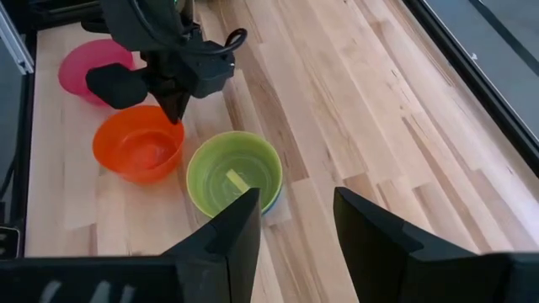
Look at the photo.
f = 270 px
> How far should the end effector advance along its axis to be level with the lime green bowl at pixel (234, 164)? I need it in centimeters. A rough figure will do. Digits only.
27
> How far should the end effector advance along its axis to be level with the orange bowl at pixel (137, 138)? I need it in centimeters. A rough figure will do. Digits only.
32
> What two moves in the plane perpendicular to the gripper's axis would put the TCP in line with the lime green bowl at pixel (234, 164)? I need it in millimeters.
69 left / 99 down
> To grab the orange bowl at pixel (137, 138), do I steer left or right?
left
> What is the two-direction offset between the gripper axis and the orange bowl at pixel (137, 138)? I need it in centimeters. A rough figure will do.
23 left / 8 down
